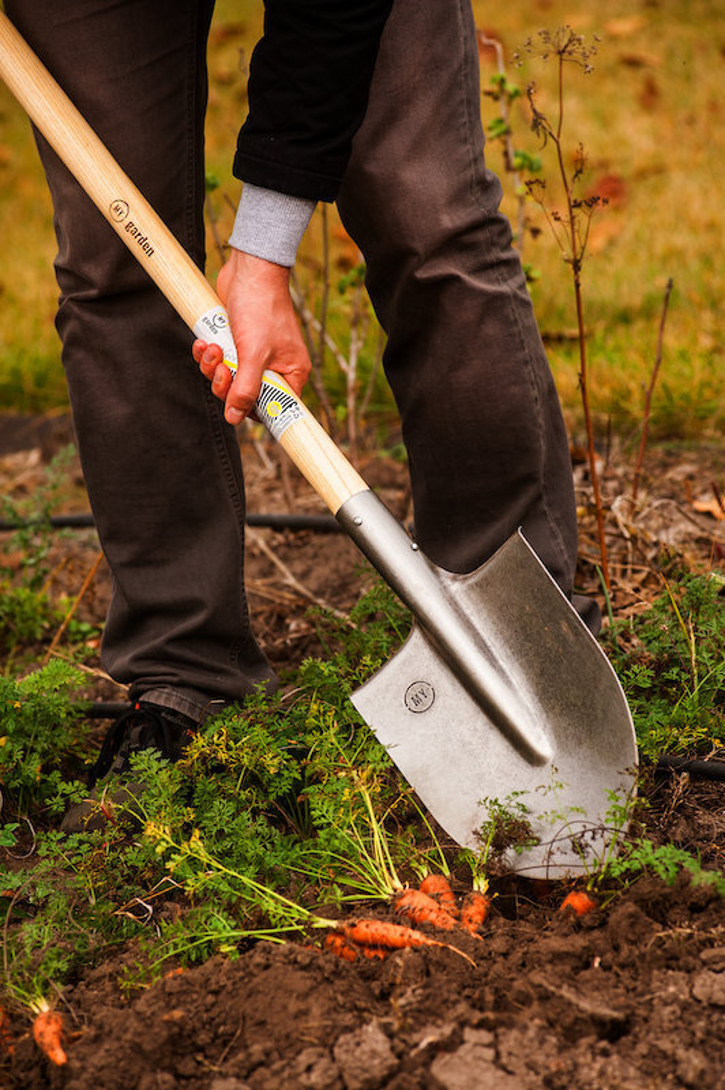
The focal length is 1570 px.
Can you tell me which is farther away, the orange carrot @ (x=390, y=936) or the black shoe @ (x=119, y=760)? black shoe
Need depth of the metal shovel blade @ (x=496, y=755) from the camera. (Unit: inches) 54.4
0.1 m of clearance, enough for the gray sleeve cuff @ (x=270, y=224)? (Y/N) Y
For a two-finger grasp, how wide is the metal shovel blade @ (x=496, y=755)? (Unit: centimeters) 20.9
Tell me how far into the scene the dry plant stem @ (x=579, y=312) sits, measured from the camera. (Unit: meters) 1.593
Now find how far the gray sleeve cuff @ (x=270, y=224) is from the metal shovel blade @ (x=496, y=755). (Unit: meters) 0.508
